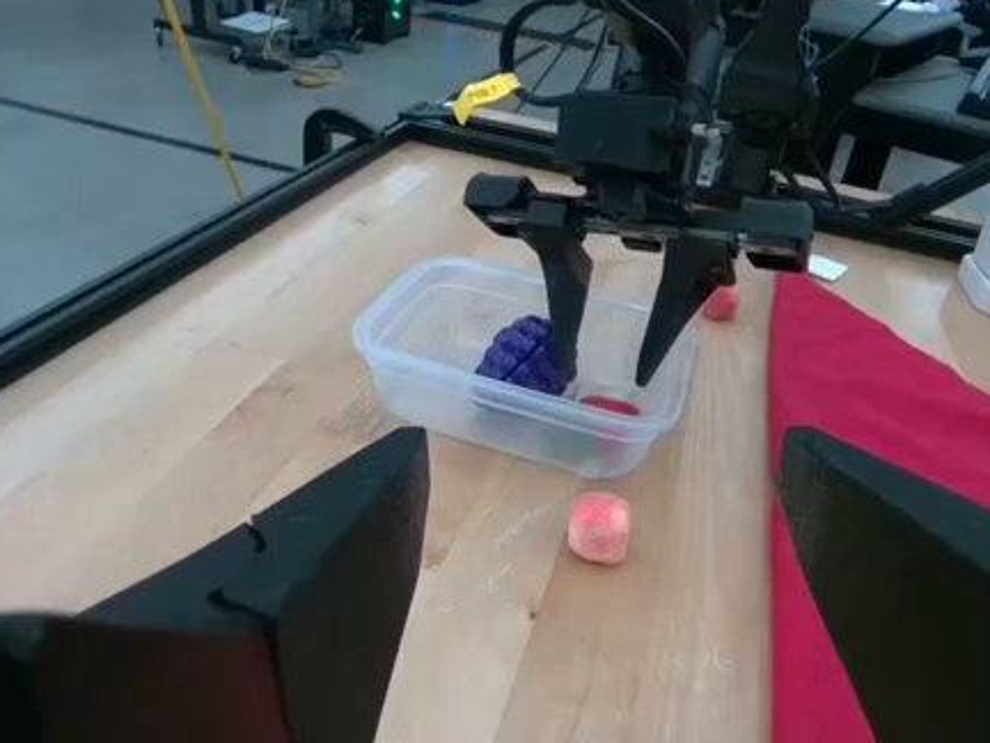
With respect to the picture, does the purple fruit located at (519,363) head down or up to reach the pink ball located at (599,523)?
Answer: down
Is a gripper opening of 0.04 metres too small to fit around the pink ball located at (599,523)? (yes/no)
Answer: no
